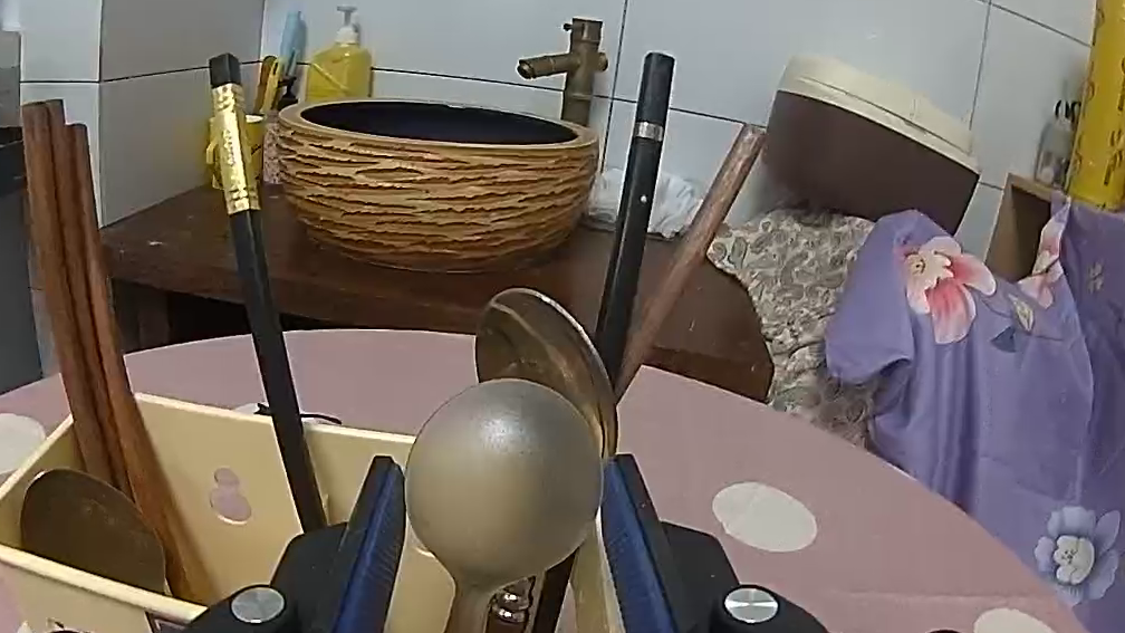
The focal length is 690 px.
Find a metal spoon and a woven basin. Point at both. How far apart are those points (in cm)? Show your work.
Metal spoon: pixel (76, 520), depth ≈ 13.7 cm
Woven basin: pixel (398, 183), depth ≈ 64.8 cm
Gap in the image plane ≈ 16.6 cm
Depth gap = 64.8 - 13.7 = 51.1 cm
Straight-line distance = √(gap in the image plane² + depth gap²) = √(16.6² + 51.1²) = 53.7 cm
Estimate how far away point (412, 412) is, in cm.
47.0
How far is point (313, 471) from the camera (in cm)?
16.0
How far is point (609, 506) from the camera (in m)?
0.113
